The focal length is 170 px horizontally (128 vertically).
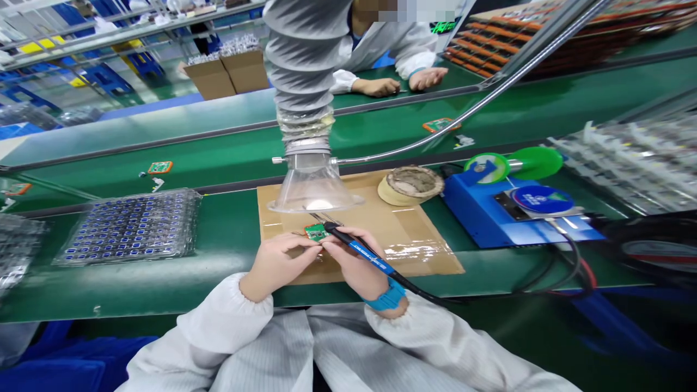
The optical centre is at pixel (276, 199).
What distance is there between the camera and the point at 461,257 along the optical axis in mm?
337

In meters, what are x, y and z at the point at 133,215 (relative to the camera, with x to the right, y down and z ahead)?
(-0.380, 0.058, 0.461)

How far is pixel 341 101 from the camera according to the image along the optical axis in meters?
0.70

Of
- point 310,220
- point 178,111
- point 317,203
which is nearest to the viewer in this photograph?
point 317,203

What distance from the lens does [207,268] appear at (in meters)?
0.40

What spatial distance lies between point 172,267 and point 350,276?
0.40 m

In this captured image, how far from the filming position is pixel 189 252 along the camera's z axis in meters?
0.41

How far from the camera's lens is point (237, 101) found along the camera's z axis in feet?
2.58

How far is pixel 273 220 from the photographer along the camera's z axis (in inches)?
16.38

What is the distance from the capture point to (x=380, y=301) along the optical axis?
24.3cm

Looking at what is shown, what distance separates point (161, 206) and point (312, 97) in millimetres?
476

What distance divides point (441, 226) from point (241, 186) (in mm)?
491

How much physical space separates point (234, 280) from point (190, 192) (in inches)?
13.14

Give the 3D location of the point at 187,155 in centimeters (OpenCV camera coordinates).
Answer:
(-32.4, -20.9, 63.1)

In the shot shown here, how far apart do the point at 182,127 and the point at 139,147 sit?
239 millimetres

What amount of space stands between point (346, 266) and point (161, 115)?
3.603 feet

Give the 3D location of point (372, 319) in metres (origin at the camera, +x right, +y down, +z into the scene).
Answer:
(0.147, 0.244, 0.264)

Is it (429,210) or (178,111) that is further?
(178,111)

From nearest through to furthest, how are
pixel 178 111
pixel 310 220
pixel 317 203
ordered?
pixel 317 203, pixel 310 220, pixel 178 111

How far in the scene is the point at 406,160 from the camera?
1.04 metres

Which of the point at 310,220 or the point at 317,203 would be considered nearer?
the point at 317,203

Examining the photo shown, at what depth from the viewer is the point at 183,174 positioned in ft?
2.00
